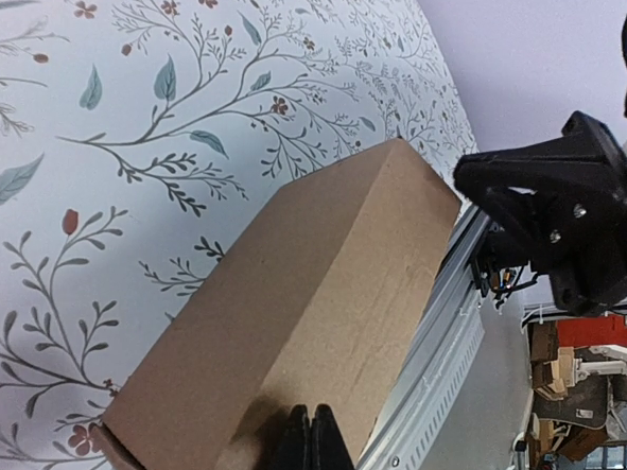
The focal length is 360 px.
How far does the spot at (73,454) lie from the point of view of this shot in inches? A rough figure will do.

4

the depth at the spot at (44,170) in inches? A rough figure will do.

5

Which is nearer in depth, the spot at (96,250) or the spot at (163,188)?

spot at (96,250)

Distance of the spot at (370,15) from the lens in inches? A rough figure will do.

16

